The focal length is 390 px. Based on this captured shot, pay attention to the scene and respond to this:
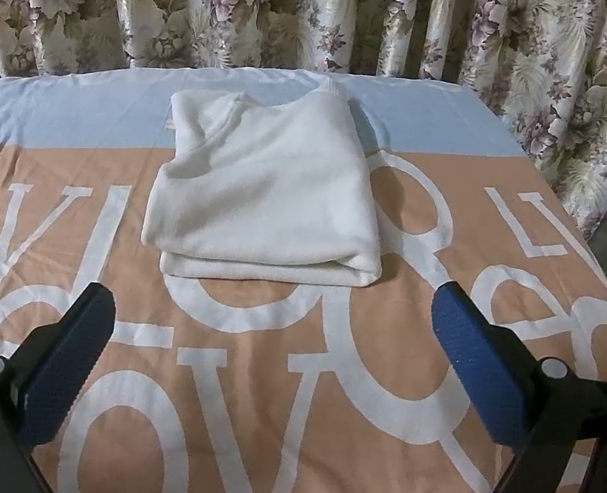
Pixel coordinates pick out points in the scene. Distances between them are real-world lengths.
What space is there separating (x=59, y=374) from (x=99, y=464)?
7.01 inches

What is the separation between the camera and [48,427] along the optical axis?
6.7cm

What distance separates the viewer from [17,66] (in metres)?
0.700

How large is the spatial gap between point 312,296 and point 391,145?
0.254 m

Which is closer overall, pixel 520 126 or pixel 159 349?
pixel 159 349

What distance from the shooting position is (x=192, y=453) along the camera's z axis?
0.216 metres

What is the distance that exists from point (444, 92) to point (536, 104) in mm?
295

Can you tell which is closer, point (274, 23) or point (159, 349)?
point (159, 349)

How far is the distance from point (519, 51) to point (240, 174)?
2.496 feet

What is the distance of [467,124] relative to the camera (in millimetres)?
533

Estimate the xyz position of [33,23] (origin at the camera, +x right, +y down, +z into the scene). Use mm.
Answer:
(-581, -456, 582)

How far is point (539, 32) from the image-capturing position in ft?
2.070

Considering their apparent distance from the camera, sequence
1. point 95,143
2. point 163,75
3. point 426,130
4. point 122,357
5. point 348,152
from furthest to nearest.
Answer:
point 163,75
point 426,130
point 95,143
point 348,152
point 122,357

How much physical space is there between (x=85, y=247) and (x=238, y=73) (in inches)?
16.00

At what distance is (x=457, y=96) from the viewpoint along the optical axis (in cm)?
59.8

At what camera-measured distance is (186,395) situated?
242 millimetres

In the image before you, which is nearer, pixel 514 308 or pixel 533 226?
pixel 514 308

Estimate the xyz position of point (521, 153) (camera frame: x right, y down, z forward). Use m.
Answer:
(0.322, -0.121, 0.494)

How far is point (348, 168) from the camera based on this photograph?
347 mm

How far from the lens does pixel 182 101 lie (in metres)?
0.392

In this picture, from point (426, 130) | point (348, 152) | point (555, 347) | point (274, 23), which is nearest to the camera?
point (555, 347)

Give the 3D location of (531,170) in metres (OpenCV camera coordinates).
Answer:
(0.318, -0.091, 0.466)

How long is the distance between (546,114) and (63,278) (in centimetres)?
88.4
